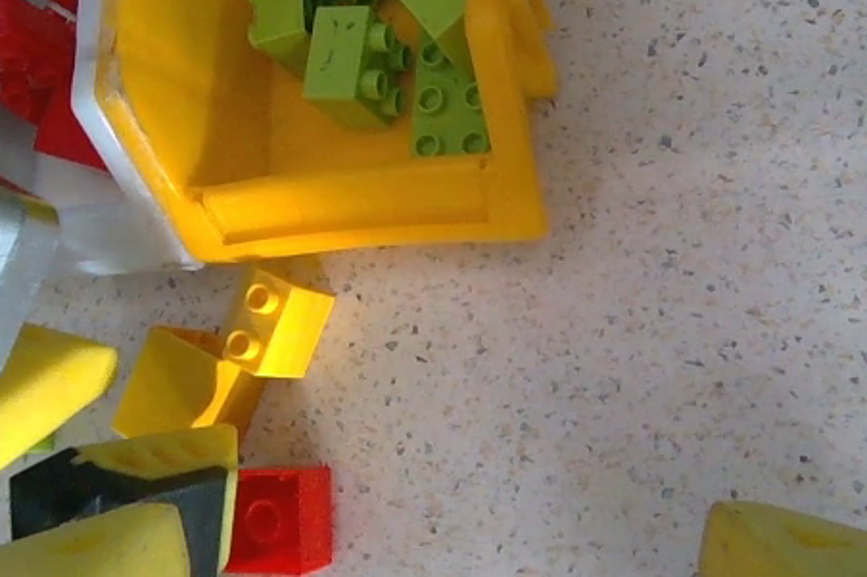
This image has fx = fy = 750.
if the gripper stays where it is, does the yellow plastic bin seen at (173, 0) have to go left to line up with it? Return a boolean. False
Does the light green brick seen at (357, 58) show up to the left of the hand in the frame? Return a boolean. True
Would the fingertips end up short of the light green brick seen at (357, 58) if the gripper moved forward exactly 10 inches? Return a boolean. False
